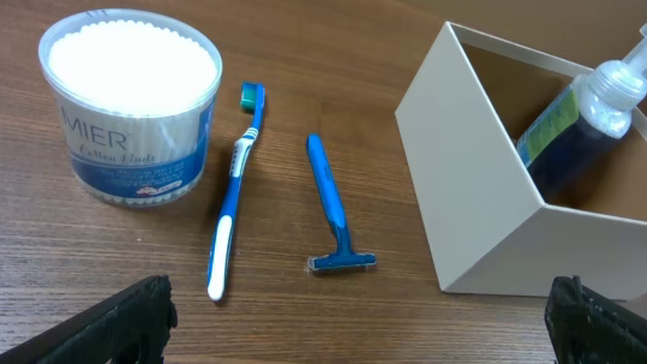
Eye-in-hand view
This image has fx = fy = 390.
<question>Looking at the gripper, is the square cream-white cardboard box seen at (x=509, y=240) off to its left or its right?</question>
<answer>right</answer>
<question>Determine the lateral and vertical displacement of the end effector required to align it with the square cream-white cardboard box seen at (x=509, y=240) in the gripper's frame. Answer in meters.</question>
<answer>right by 0.080 meters, then down by 0.062 meters</answer>
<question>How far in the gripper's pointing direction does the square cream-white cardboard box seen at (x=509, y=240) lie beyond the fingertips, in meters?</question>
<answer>0.101 meters</answer>
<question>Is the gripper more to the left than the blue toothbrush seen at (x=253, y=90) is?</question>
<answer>no</answer>
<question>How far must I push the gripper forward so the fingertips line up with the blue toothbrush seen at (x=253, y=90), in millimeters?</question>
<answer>240 millimeters</answer>
